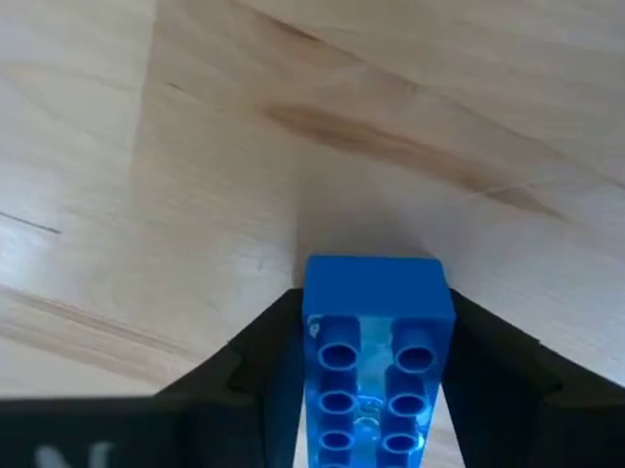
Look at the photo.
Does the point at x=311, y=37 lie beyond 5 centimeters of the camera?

Yep.

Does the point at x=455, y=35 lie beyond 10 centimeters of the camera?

Nope.

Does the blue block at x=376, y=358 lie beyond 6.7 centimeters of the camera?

Yep.

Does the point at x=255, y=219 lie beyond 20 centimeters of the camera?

Nope.

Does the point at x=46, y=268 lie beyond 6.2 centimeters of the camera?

Yep.

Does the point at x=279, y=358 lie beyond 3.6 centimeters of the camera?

Yep.

